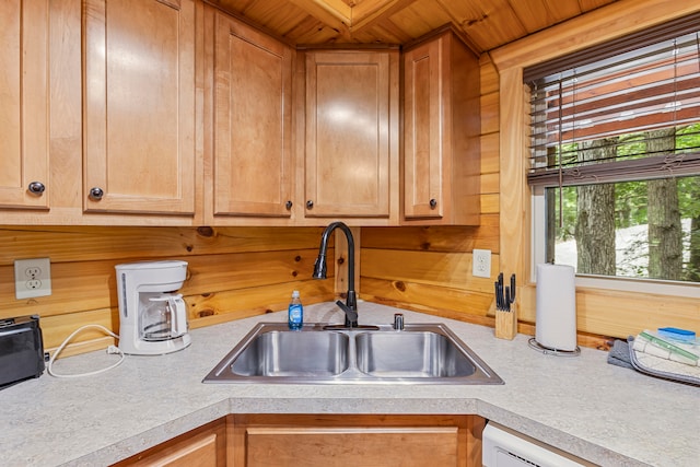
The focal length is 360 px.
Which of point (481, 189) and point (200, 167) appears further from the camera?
point (481, 189)

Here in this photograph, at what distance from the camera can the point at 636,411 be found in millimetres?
792

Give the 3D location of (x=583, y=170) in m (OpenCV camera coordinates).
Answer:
(0.82, -0.22, 1.26)

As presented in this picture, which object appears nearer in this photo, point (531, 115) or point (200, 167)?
point (200, 167)

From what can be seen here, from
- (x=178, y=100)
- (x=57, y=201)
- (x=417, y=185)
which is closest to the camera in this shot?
(x=57, y=201)

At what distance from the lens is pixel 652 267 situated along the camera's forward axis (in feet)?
3.89

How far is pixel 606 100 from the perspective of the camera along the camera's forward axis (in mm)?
1235

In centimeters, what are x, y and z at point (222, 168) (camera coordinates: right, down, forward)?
(-41, -21, 117)

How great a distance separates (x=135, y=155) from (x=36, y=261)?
0.47 meters

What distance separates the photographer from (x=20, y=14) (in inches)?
32.2

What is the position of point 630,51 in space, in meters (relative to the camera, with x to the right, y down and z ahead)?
(0.91, -0.59, 1.17)

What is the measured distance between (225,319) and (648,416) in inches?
54.1

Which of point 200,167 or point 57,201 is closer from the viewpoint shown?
point 57,201

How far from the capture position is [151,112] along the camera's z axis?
40.2 inches

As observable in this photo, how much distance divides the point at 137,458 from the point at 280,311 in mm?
972

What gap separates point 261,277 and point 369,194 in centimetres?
64

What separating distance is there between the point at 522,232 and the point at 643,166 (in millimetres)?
417

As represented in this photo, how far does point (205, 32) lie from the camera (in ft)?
3.73

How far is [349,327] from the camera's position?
4.64 feet

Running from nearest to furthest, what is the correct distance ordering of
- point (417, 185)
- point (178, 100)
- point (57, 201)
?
point (57, 201)
point (178, 100)
point (417, 185)

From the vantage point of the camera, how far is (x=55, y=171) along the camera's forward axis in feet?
2.84

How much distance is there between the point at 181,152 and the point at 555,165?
1.30 metres

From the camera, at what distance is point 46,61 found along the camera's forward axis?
2.78 feet
